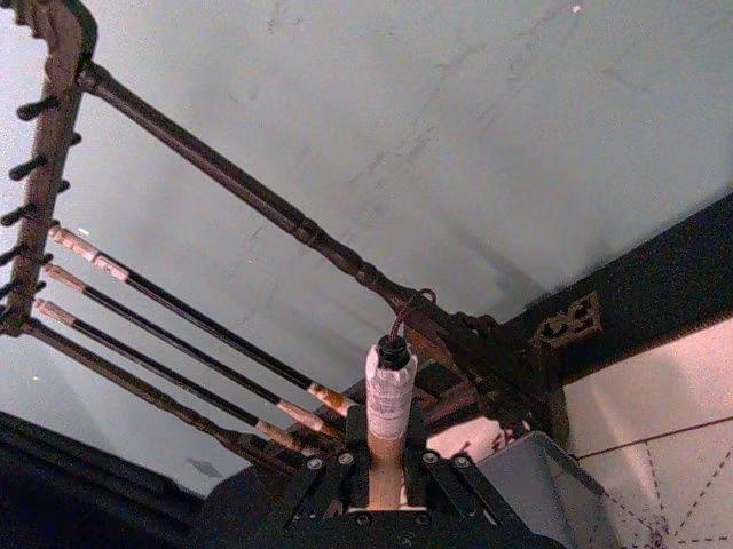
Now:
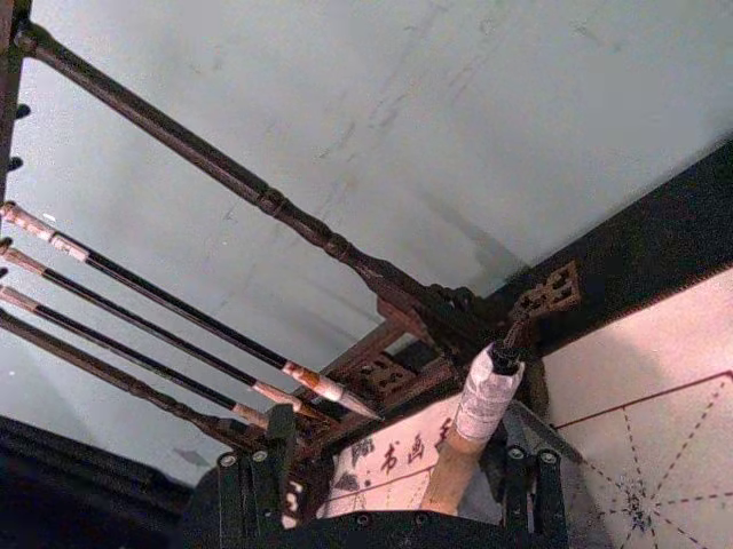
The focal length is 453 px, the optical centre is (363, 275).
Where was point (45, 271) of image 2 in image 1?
[85, 288]
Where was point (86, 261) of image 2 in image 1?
[125, 280]
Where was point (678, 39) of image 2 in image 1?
[704, 82]
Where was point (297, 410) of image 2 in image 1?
[319, 429]
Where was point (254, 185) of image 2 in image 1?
[291, 215]
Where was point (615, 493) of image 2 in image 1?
[638, 528]
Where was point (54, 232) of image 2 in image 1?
[97, 253]
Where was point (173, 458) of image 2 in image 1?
[186, 468]
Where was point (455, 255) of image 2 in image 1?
[476, 281]
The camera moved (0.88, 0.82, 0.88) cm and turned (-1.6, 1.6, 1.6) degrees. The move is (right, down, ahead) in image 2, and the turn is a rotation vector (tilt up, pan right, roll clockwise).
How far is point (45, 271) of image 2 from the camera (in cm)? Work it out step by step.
In image 1: (85, 288)
Lens distortion: small
With the camera's turn undone = (85, 288) rotated by (1.6, -1.6, -1.6) degrees = (68, 284)
Parallax in x = 68 - 45 = 23 px
Pixels from centre = 68 - 363 = -295 px
Depth = (focal length * move right - pixels from centre * move ahead) / parallax = (453 * 0.88 - (-295) * 0.88) / 23 = (398.64 - (-259.6)) / 23 = 658.24 / 23 = 28.6 cm
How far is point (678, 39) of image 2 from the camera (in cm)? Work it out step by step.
In image 1: (704, 82)
Lens distortion: small
With the camera's turn undone = (704, 82) rotated by (1.6, -1.6, -1.6) degrees = (683, 62)
Parallax in y = 62 - 39 = 23 px
Pixels from centre = 62 - 275 = -213 px
Depth = (focal length * move down - pixels from centre * move ahead) / parallax = (453 * 0.82 - (-213) * 0.88) / 23 = (371.46 - (-187.44)) / 23 = 558.9 / 23 = 24.3 cm
